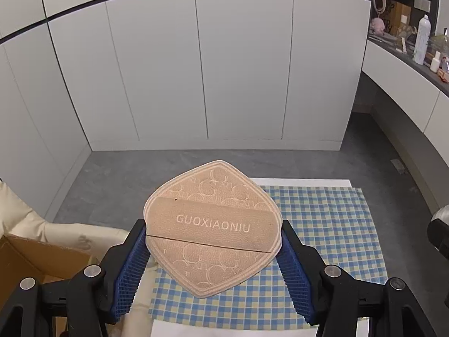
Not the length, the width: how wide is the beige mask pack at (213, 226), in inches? 2.4
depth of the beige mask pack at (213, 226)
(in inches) 4.2
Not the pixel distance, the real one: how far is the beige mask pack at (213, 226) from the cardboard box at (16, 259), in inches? 25.3
